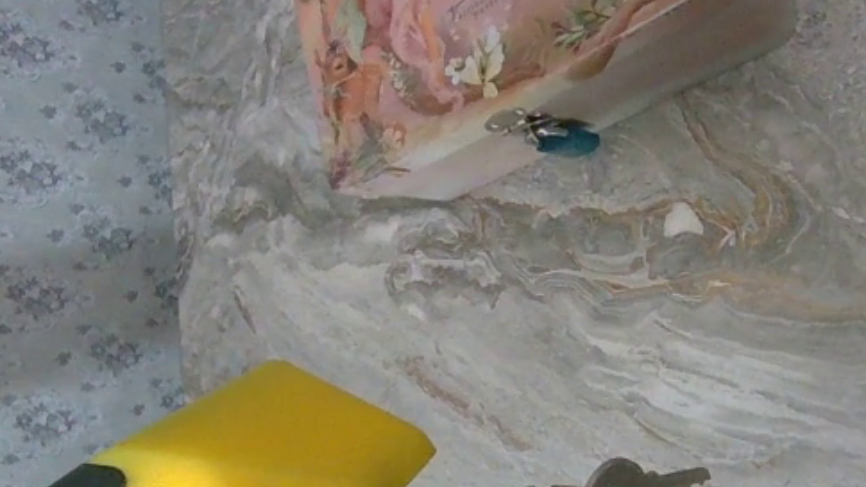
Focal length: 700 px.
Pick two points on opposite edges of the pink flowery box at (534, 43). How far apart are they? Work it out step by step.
Actual span ≈ 25.6 cm
Edge pixels: (303, 43), (779, 43)
Apparent span = 779 − 303 = 476 px
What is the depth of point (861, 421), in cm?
31.2
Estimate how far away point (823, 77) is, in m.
0.314
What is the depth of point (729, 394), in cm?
34.8
